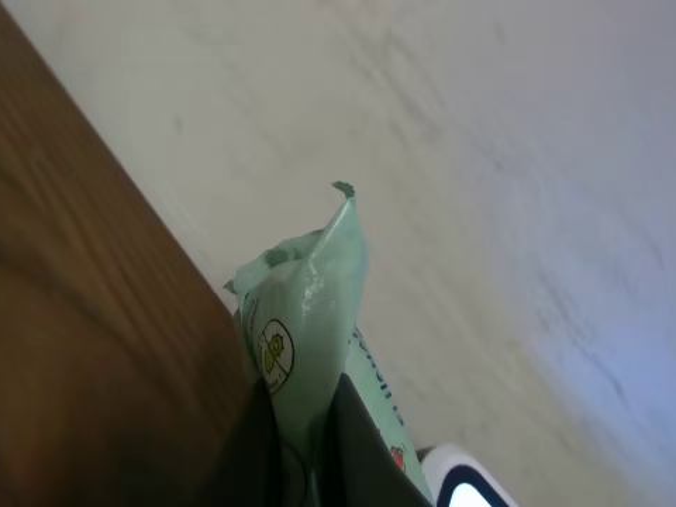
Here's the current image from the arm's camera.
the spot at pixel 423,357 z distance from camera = 21.6 cm.
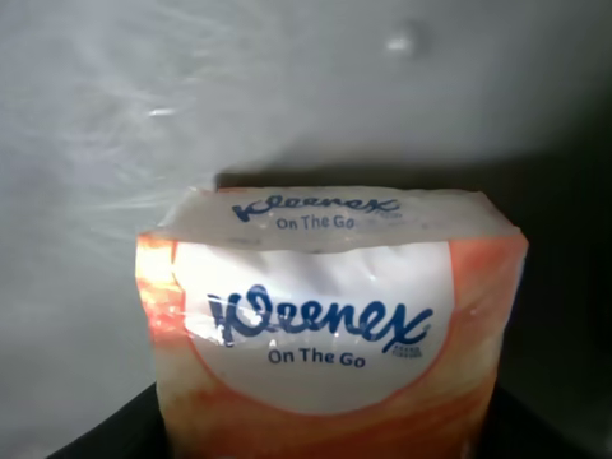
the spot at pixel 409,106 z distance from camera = 7.3 cm.
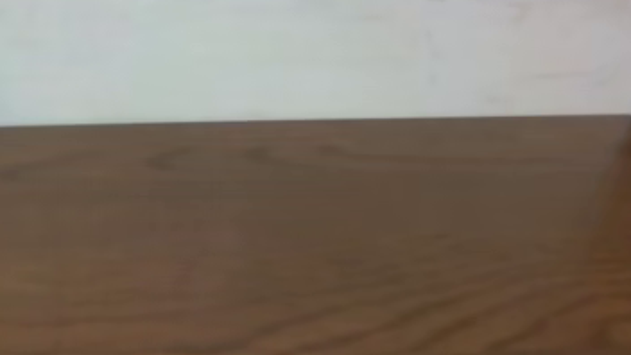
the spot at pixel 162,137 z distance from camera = 55.6 cm.
